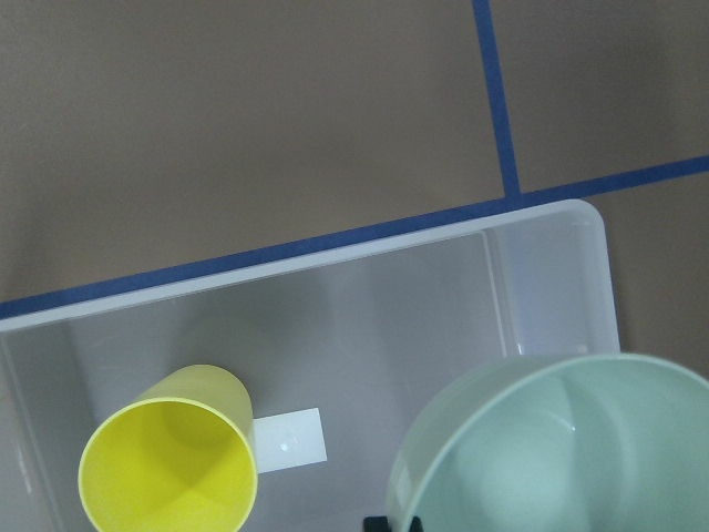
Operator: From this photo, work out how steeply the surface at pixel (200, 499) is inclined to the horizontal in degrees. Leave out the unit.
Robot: 78
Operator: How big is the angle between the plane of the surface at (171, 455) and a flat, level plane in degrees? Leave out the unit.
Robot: 75
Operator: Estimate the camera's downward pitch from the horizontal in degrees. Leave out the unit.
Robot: 82
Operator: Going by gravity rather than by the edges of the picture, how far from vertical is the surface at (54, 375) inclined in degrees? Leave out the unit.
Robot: 90
